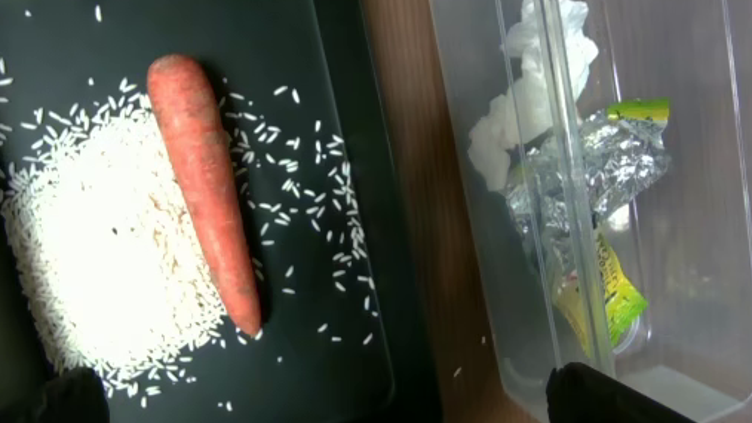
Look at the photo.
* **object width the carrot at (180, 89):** 2 centimetres
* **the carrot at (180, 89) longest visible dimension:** 14 centimetres
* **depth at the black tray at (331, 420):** 27 centimetres
